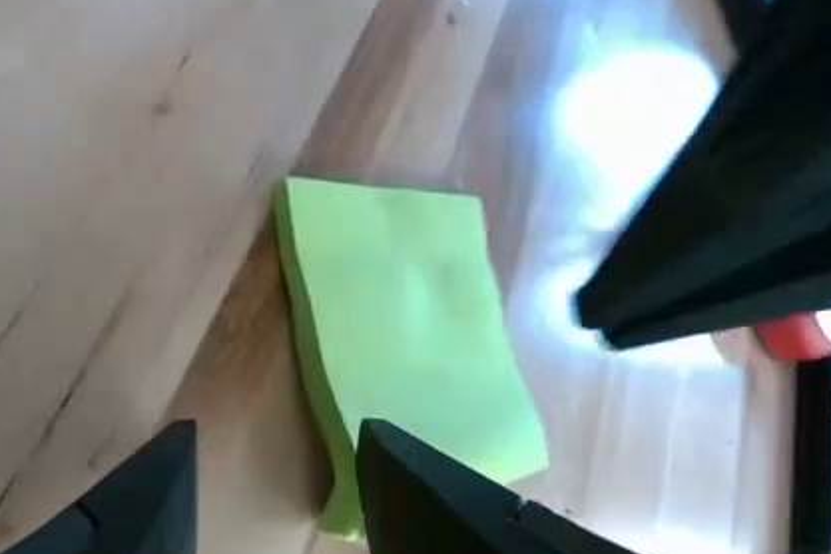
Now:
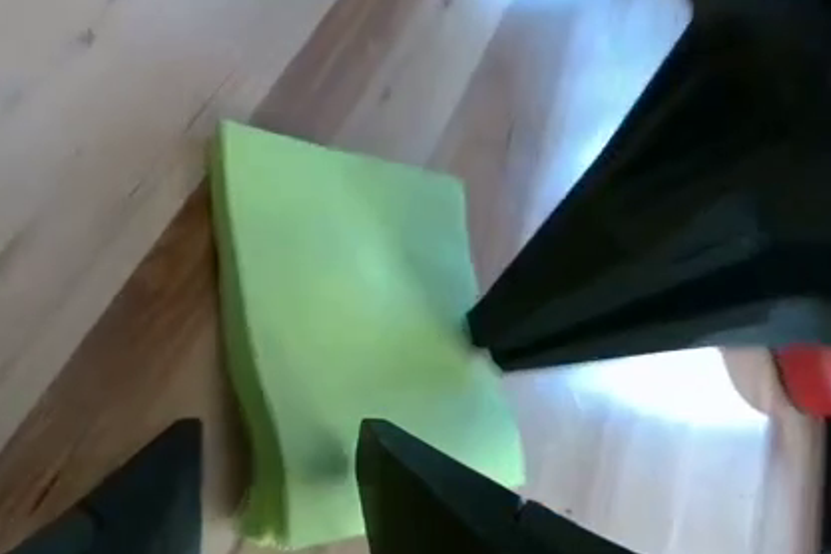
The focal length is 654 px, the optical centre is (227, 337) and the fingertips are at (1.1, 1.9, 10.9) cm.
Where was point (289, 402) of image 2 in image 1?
[354, 410]
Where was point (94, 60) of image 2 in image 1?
[169, 127]
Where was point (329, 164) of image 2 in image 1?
[369, 198]
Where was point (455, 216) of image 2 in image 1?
[475, 228]
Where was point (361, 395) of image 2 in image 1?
[410, 398]
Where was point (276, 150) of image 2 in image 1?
[326, 194]
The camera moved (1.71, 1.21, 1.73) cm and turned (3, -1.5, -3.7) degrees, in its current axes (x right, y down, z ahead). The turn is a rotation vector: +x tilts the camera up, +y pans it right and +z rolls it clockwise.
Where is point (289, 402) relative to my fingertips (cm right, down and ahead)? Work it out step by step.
Match in image 1: (354, 410)
Lens distortion: small
With the camera's turn undone = (354, 410) rotated by (-3, 1.5, 3.7) degrees = (367, 454)
Shift in x = 367 - 289 = 78 px
Pixels from centre = 367 - 227 = 140 px
Depth = (focal length · move right - pixels from centre · move ahead) / shift = (654 · 1.71 - 140 · 1.73) / 78 = (1118.34 - 242.2) / 78 = 876.14 / 78 = 11.2 cm
Right of the camera = (x - centre x) · depth / focal length = (289 - 227) · 11.2 / 654 = 1.1 cm
Down from the camera = (y - centre y) · depth / focal length = (402 - 337) · 11.2 / 654 = 1.1 cm
Offset = (right, down, depth) - fingertips = (1.1, 1.1, 11.2) - (1.1, 1.9, 10.9) = (0.0, -0.8, 0.3) cm
Between the fingers? maybe
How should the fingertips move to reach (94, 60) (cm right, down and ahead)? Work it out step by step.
Match in image 1: (169, 127)
Lens distortion: small
With the camera's turn undone = (169, 127) rotated by (-3, 1.5, 3.7) degrees = (199, 162)
Shift in x = 199 - 94 = 105 px
Pixels from centre = 199 - 227 = -28 px
Depth = (focal length · move right - pixels from centre · move ahead) / shift = (654 · 1.71 - (-28) · 1.73) / 105 = (1118.34 - (-48.44)) / 105 = 1166.78 / 105 = 11.1 cm
Right of the camera = (x - centre x) · depth / focal length = (94 - 227) · 11.1 / 654 = -2.3 cm
Down from the camera = (y - centre y) · depth / focal length = (60 - 337) · 11.1 / 654 = -4.7 cm
Offset = (right, down, depth) - fingertips = (-2.3, -4.7, 11.1) - (1.1, 1.9, 10.9) = (-3.4, -6.6, 0.2) cm
Between the fingers? no
